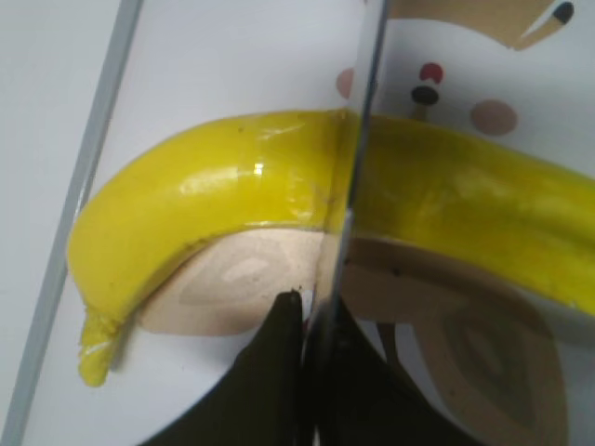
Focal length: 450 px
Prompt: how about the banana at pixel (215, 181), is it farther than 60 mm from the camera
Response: yes

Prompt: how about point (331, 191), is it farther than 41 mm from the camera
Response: yes

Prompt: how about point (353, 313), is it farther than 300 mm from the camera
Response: no

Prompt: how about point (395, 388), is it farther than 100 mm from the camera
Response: no

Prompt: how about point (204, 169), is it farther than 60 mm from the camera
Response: yes

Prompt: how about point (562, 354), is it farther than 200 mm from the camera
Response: no

